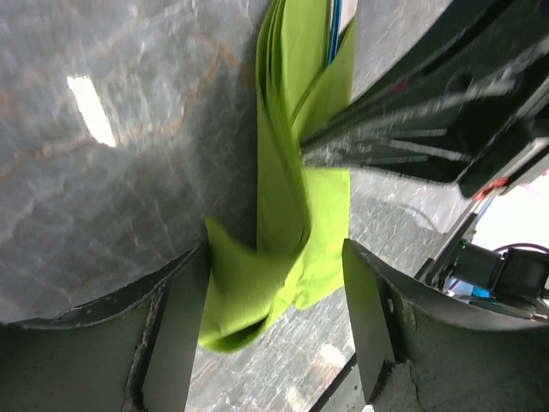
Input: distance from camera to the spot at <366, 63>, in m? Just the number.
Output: 0.207
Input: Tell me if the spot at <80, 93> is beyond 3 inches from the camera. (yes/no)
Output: yes
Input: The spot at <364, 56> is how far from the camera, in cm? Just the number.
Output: 20.2
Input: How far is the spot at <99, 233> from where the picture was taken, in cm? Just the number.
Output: 11.7
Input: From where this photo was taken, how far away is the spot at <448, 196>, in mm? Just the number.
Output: 442
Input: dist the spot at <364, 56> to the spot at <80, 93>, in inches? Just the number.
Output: 6.4
